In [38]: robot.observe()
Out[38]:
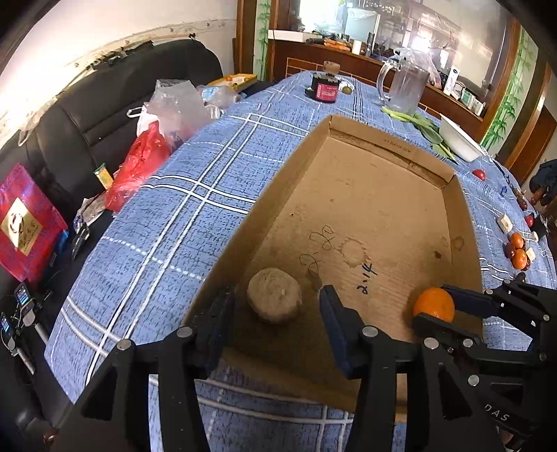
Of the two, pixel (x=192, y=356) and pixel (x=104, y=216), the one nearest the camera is pixel (x=192, y=356).
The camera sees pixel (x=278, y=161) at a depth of 23.5 cm.
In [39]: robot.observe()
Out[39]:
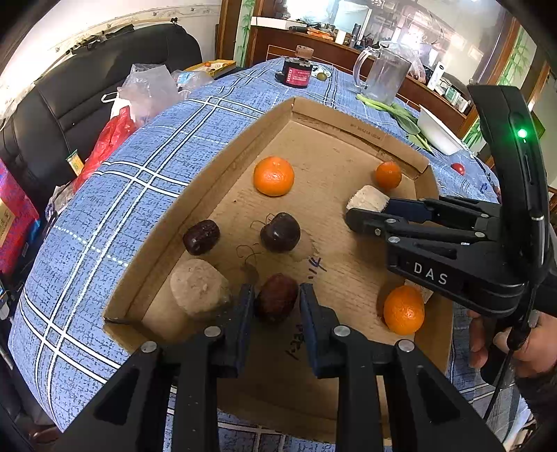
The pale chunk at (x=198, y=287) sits 10.0 cm from the camera.
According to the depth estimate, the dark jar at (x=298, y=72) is 31.7 cm from the camera.
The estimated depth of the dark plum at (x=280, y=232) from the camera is 13.7 cm.
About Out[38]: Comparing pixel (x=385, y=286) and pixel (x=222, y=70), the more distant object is pixel (x=222, y=70).
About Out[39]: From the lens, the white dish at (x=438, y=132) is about 30.9 cm away.
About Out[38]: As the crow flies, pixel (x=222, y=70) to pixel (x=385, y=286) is 149.2 cm.
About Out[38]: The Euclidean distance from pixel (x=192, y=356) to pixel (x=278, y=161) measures 21.6 cm.
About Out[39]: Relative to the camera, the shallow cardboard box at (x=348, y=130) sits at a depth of 24.1 cm.
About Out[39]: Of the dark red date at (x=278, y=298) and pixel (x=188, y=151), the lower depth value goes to the dark red date at (x=278, y=298).
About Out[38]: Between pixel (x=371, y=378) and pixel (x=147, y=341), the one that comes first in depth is pixel (x=371, y=378).
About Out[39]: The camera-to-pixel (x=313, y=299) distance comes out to 10.1 cm.
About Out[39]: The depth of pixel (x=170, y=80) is 50.8 cm.
